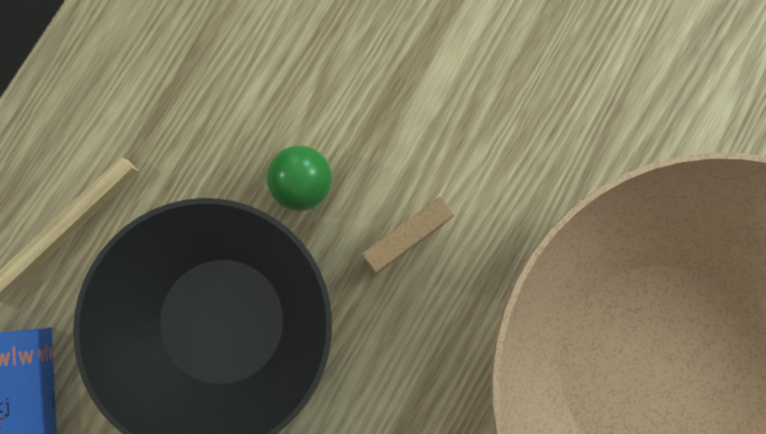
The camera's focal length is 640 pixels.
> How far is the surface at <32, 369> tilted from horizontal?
roughly 0°
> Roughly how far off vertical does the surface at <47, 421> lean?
roughly 2°
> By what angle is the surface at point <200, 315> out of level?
roughly 0°
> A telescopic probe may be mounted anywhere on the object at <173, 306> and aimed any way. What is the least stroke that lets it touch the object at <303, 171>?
roughly 1.7 cm
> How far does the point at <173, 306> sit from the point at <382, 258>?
roughly 14.7 cm
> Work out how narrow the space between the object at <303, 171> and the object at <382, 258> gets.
roughly 4.1 cm
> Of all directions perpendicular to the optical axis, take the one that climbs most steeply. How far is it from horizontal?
roughly 6°
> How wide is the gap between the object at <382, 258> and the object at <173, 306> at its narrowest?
roughly 2.5 cm
